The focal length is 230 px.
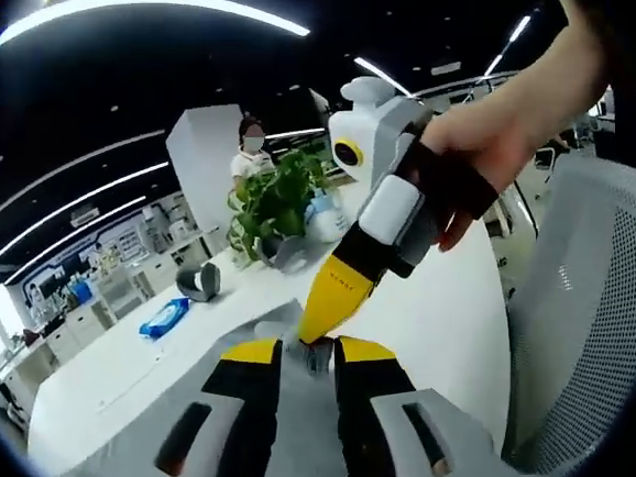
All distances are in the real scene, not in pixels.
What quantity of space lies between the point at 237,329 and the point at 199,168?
338.4 cm

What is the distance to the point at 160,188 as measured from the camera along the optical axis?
16.605ft

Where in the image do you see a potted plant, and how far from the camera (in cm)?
(275, 190), 62.4 cm

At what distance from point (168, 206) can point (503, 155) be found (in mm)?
6613

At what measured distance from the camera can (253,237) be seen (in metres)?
0.696

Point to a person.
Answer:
(248, 152)

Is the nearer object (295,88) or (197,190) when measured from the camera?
(197,190)

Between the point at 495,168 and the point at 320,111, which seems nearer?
the point at 495,168

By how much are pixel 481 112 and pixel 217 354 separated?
47.4cm

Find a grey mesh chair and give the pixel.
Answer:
(589, 328)

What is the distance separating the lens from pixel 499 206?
75.1 cm

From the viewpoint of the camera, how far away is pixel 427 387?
180mm

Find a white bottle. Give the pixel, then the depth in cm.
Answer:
(325,212), 66.3 cm

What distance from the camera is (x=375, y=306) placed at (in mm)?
344

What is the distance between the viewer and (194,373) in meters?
0.309

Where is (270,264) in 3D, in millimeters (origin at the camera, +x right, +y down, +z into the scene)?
(-140, 76, 672)

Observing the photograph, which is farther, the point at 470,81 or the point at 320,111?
the point at 470,81

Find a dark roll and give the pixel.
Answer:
(197, 284)

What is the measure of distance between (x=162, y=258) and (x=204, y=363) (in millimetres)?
2583

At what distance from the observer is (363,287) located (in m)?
0.108

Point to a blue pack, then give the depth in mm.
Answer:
(165,317), 530 mm

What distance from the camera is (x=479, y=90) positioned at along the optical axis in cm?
393.8

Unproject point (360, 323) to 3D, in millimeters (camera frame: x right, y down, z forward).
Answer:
(62, 124, 320)
